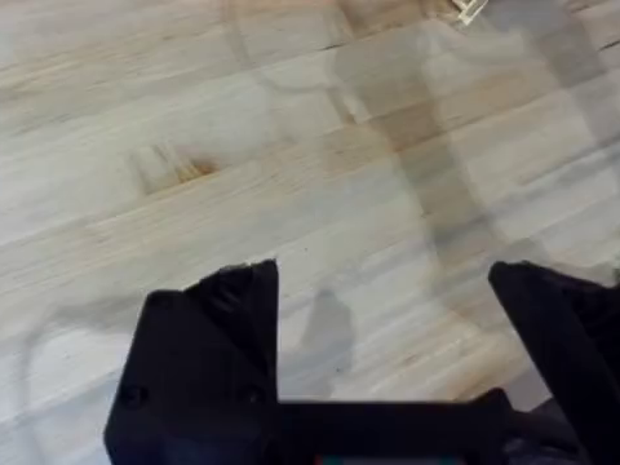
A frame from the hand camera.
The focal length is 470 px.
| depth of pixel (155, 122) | 45 centimeters. |
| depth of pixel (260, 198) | 47 centimeters. |
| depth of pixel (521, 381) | 52 centimeters. |
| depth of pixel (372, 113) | 53 centimeters. |
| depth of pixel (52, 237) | 40 centimeters. |
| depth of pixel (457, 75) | 57 centimeters. |
